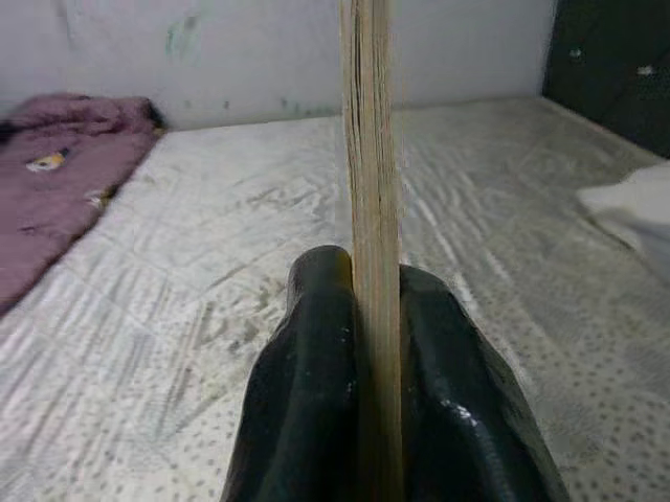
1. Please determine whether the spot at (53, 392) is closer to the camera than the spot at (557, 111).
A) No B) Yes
B) Yes
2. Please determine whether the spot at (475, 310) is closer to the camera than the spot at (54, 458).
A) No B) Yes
A) No
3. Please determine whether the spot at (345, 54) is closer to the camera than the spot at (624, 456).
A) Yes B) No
A) Yes
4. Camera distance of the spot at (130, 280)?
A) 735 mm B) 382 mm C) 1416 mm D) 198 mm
A) 735 mm
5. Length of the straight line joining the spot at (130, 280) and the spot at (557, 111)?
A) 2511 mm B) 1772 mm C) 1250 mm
C) 1250 mm
